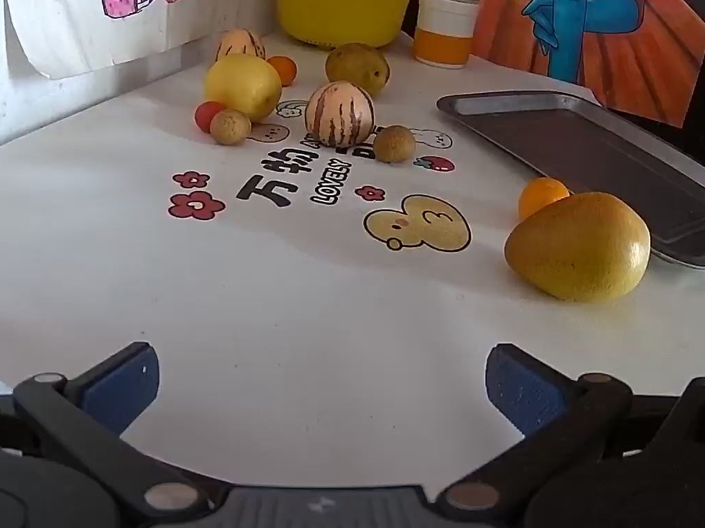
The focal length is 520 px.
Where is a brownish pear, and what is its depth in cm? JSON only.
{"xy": [358, 67], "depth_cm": 45.9}
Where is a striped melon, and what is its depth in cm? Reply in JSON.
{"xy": [341, 114], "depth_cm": 35.0}
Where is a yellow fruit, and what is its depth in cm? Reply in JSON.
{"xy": [244, 86], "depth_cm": 36.4}
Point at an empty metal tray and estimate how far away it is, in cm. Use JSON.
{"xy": [609, 166], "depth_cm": 39.4}
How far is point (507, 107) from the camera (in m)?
0.50
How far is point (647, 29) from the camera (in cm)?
85.4
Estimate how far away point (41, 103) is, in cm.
31.9
